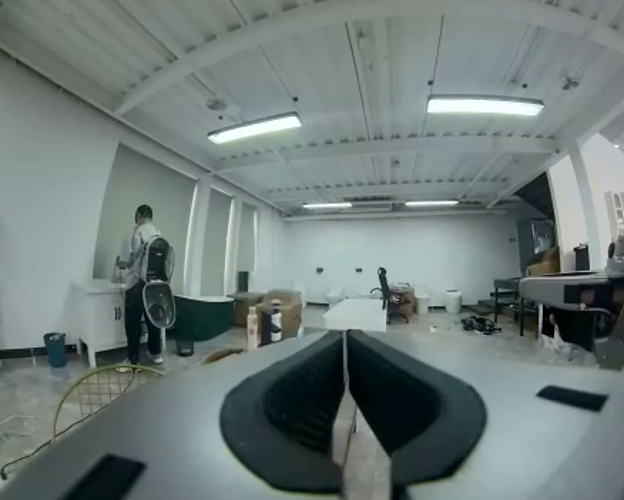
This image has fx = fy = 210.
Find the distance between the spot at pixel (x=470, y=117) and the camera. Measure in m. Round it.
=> 1.81
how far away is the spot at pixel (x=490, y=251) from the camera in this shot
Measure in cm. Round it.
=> 434
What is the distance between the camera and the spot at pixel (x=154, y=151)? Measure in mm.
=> 2614
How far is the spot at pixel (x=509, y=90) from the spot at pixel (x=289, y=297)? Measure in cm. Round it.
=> 425
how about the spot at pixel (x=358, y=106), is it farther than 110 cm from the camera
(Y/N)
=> Y.
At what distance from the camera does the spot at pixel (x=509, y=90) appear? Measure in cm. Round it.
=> 125
